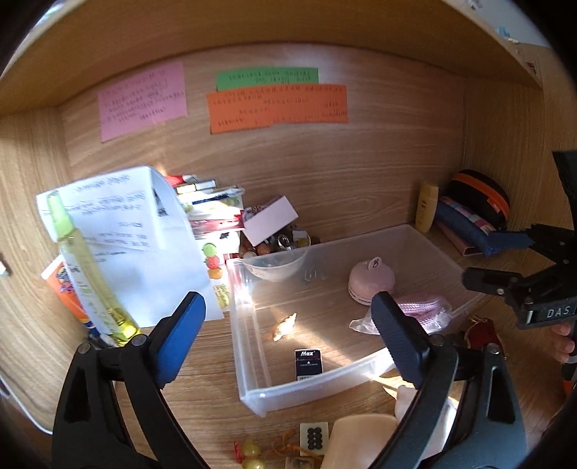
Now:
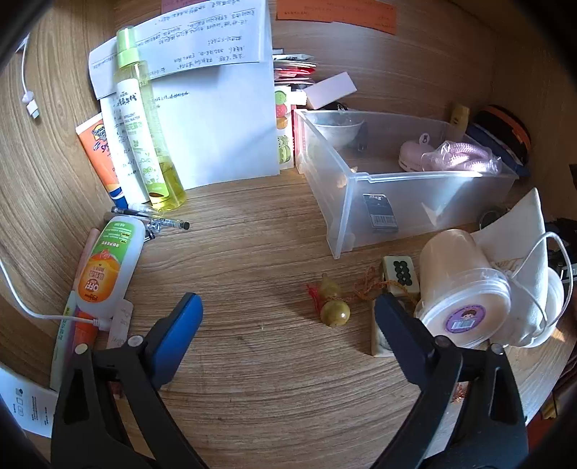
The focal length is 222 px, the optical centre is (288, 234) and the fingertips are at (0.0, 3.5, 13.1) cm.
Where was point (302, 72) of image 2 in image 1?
[230, 219]
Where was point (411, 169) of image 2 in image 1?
[360, 299]
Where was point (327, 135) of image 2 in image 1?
[267, 275]
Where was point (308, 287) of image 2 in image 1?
[235, 444]
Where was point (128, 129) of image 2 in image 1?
[82, 292]
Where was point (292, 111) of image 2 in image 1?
[225, 261]
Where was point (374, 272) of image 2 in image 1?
[292, 432]
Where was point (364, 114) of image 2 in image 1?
[303, 249]
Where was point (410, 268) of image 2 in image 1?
[323, 434]
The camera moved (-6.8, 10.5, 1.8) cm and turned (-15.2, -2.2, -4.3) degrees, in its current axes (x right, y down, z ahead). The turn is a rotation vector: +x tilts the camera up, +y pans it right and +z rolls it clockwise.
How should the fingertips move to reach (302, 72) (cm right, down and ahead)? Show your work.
Same point in image 1: (230, 219)
Lens distortion: too large to triangulate
Estimated depth ≈ 20.3 cm
Right of the camera ≈ 1.6 cm
Down from the camera ≈ -18.4 cm
Offset = (right, down, depth) − fingertips = (1.6, -18.4, 20.3) − (0.0, 3.5, 13.1) = (1.6, -21.9, 7.2) cm
Between the fingers? no
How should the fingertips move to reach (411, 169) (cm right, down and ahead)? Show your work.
Same point in image 1: (360, 299)
Lens distortion: too large to triangulate
Estimated depth ≈ 25.6 cm
Right of the camera ≈ 16.6 cm
Down from the camera ≈ -8.7 cm
Offset = (right, down, depth) − fingertips = (16.6, -8.7, 25.6) − (0.0, 3.5, 13.1) = (16.6, -12.2, 12.5) cm
Between the fingers? no
